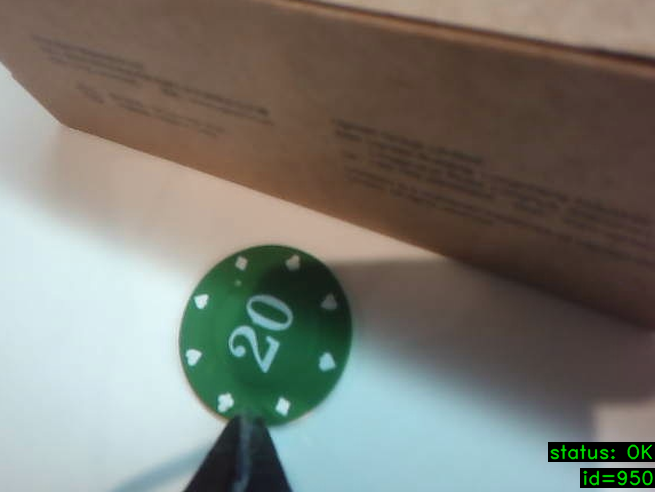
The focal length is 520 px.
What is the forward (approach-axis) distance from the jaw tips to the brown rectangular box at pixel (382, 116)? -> 0.8 cm.
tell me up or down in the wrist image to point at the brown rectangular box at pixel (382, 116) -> Up.
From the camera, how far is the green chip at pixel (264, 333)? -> 11.3 cm.
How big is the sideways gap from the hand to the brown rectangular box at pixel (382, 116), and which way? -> 2.1 cm right.
